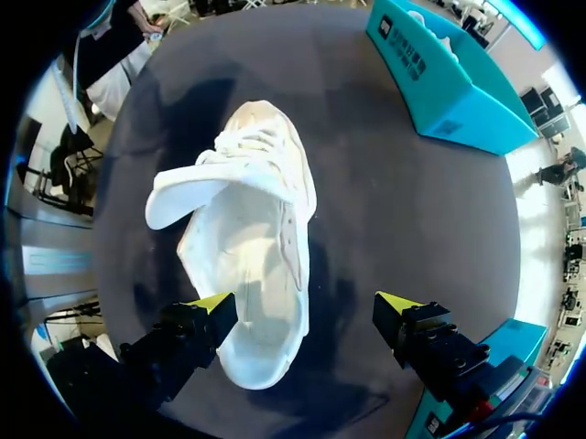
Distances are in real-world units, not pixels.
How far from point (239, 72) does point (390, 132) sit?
0.927 ft

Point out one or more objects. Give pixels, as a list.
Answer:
- shoe (248,228)

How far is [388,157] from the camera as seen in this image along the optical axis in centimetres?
24.3

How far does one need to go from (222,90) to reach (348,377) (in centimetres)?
49.3

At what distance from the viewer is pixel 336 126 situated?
24.4 centimetres

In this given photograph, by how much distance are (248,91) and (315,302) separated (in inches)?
12.85

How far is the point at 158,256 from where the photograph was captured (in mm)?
216

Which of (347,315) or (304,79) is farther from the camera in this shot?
(304,79)

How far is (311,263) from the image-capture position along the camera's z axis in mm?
224

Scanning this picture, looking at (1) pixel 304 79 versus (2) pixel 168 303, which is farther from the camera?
(1) pixel 304 79

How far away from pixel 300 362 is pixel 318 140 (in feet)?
0.983

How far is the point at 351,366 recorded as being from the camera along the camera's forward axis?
8.27 inches

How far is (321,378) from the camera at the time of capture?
0.678ft

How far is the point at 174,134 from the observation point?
0.774 feet

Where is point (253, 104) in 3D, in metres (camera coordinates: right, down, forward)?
(-0.058, -0.133, 0.177)

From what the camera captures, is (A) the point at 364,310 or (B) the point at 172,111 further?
(B) the point at 172,111

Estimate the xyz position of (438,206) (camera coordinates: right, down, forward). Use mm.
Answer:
(198, -28, 239)

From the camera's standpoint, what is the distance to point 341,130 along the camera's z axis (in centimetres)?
24.4
